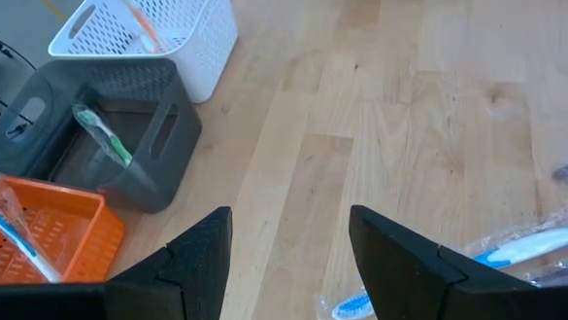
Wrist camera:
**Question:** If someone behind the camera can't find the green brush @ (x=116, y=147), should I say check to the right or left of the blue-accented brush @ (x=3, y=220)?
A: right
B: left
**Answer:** A

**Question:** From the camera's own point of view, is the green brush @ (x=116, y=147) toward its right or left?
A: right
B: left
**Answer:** B

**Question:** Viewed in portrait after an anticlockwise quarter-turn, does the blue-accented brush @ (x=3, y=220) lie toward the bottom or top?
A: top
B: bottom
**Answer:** B

